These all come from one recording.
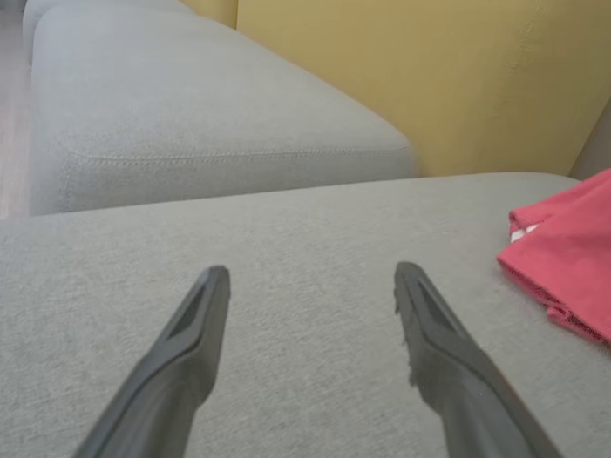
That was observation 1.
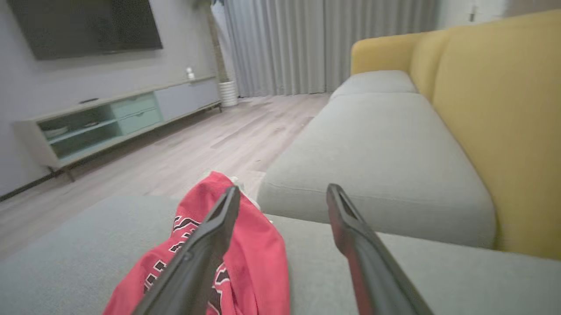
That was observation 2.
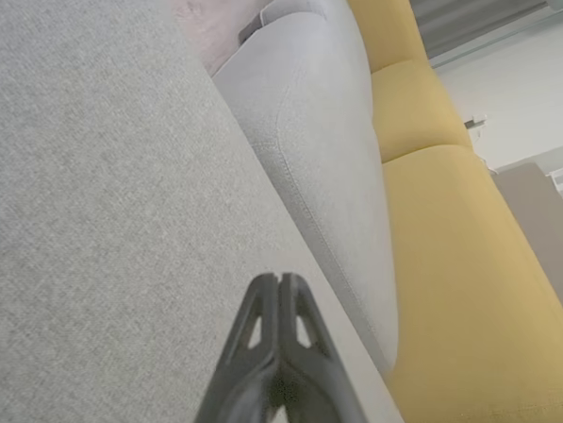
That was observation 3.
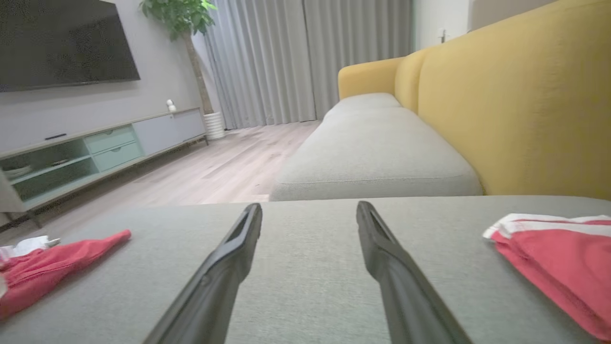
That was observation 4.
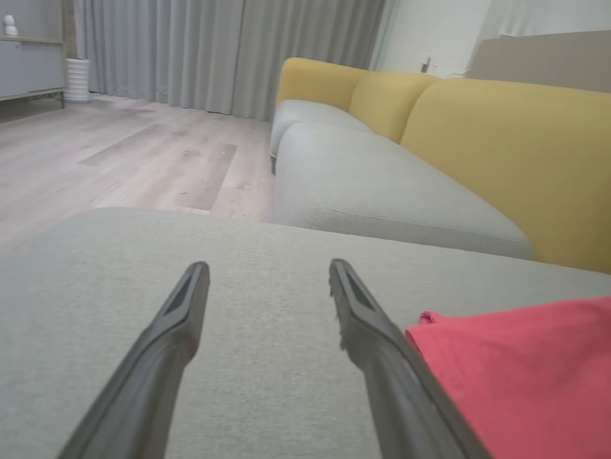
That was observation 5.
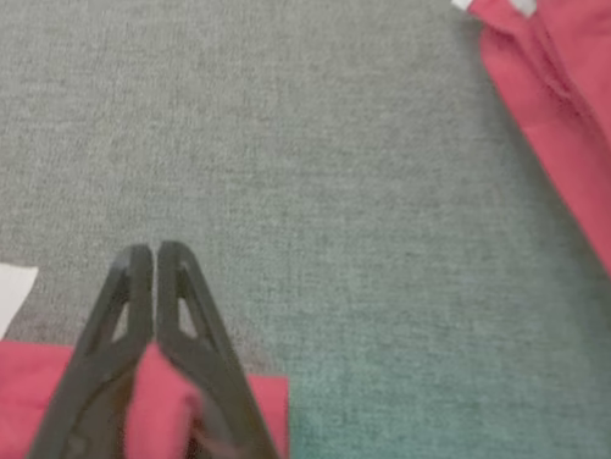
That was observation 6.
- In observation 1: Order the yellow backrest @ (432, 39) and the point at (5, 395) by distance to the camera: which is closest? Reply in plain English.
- It looks like the point at (5, 395) is nearer.
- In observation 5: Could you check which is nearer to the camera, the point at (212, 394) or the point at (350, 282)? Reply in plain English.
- The point at (350, 282) is closer to the camera.
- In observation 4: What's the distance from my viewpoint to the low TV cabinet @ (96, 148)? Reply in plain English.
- Around 1.809 m.
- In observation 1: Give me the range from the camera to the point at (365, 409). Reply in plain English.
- It's 0.190 m away.
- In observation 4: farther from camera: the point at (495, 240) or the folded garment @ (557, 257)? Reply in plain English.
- The more distant is the point at (495, 240).
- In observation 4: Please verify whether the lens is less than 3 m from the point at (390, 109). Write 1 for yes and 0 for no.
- 1
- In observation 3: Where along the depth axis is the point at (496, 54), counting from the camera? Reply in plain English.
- It's about 3.110 m away.
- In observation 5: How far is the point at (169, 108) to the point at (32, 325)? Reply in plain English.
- Somewhere around 3.564 m.
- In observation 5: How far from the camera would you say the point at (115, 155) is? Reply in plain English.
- Its depth is about 1.652 m.
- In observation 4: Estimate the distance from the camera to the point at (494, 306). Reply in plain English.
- About 0.201 m from the camera.
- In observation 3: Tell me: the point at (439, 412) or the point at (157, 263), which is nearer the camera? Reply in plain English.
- The point at (157, 263) is in front.
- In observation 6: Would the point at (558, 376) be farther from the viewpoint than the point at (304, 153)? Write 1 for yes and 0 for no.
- 0
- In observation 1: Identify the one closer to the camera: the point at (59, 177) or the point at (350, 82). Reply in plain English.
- That would be the point at (59, 177).
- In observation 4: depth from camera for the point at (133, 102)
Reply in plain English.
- It's about 2.482 m away.
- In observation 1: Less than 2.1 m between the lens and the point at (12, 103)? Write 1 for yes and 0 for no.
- 1
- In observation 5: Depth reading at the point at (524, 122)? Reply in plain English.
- I'd say 0.943 m.
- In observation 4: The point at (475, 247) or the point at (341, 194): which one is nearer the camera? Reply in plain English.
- It looks like the point at (475, 247) is nearer.
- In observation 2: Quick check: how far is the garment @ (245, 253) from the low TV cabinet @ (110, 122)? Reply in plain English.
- Just about 2.177 m.
